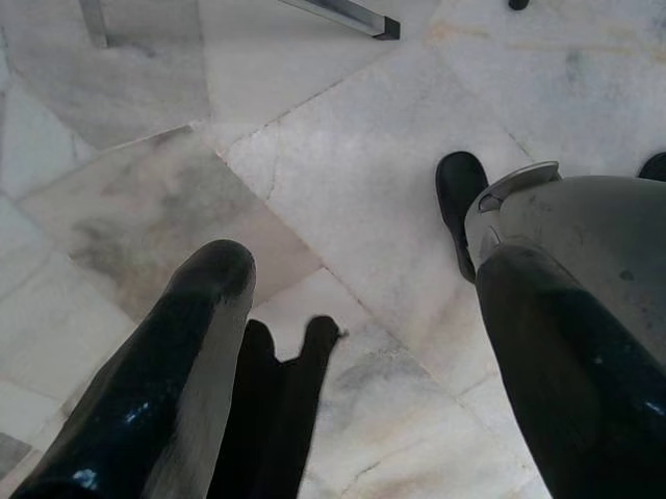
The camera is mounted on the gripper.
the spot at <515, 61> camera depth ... 55 cm.
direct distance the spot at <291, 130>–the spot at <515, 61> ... 31 cm.
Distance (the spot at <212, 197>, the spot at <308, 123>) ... 18 cm.
